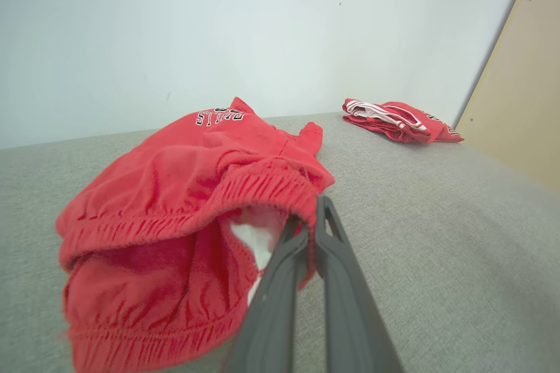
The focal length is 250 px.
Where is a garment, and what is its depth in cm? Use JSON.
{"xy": [392, 118], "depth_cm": 42.5}
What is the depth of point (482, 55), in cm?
101.5
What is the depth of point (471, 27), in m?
0.871
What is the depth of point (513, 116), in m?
0.982
